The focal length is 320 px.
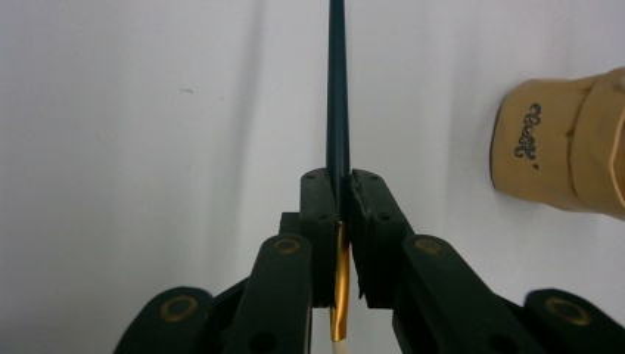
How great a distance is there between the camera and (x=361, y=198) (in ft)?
0.278

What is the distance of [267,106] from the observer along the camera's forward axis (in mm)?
188

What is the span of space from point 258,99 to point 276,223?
0.074 meters

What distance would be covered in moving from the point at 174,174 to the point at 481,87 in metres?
0.203

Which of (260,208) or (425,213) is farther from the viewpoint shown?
(425,213)

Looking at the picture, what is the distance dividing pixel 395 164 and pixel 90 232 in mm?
180

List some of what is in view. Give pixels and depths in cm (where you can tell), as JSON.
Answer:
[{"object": "stick", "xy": [336, 89]}, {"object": "holder", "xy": [568, 148], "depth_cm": 16.2}]

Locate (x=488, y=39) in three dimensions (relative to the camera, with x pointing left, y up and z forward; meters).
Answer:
(-0.119, 0.093, 0.215)

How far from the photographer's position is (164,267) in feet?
0.591

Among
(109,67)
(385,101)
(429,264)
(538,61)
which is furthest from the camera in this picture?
(538,61)

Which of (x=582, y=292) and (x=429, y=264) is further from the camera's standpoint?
(x=582, y=292)

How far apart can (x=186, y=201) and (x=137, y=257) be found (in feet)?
0.133

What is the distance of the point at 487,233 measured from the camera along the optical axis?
220 mm

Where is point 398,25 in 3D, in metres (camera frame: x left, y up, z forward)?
(-0.055, 0.095, 0.202)

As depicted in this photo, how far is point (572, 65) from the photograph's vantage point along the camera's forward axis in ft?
0.752

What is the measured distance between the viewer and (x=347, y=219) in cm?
9.0

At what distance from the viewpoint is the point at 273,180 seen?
0.190m

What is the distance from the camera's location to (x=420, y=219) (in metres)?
0.210
